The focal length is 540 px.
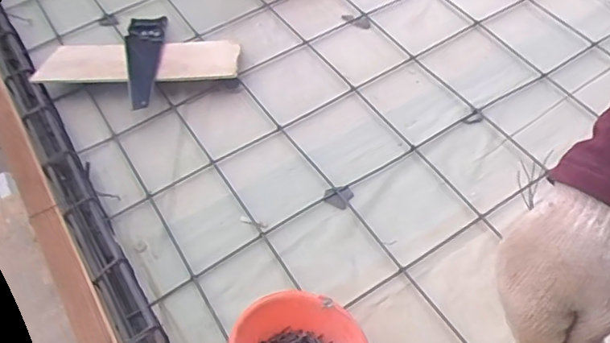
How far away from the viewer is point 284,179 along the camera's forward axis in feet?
4.485

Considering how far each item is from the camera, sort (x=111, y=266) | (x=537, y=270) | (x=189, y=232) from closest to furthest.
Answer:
(x=537, y=270), (x=111, y=266), (x=189, y=232)

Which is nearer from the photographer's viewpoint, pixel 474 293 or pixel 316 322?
pixel 316 322

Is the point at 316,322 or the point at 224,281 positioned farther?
the point at 224,281

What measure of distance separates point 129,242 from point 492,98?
1.042 metres

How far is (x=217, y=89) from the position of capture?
1.511m

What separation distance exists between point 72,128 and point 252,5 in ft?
2.241

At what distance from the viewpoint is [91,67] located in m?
1.562

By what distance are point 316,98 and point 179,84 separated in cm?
38.3

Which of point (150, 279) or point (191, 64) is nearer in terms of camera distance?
point (150, 279)

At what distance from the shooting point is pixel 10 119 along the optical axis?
4.358 feet

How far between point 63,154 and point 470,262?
1.026 metres

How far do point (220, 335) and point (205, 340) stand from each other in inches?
1.31

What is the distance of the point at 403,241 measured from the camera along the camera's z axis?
127.7cm

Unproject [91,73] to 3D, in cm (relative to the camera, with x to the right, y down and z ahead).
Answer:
(-60.4, -27.7, 153.3)

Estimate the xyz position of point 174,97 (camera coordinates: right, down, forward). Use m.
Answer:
(-0.359, -0.204, 1.488)

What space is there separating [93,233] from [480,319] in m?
0.882

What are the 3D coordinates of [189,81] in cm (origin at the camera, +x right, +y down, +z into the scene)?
(-31.9, -24.8, 149.9)

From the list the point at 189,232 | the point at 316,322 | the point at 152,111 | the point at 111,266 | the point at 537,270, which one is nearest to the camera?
the point at 537,270

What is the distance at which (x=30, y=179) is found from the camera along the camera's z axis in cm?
127.6

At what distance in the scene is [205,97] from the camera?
1502 mm

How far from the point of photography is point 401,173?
4.502 feet

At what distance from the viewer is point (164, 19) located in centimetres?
171.7
